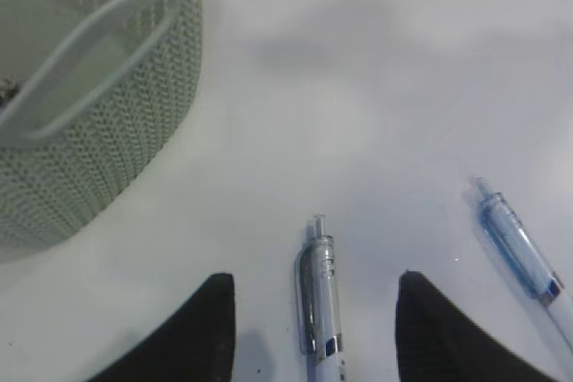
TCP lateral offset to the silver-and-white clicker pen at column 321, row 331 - right 0.3 centimetres
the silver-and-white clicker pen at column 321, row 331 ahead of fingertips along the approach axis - 5.4 centimetres
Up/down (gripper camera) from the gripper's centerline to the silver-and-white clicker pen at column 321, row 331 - down
